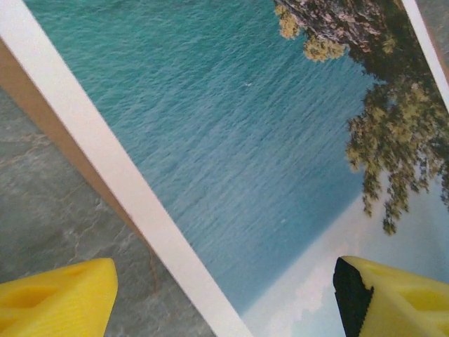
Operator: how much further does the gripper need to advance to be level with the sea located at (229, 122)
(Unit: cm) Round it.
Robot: 9
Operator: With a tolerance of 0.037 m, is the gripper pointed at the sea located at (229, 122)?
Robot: Yes
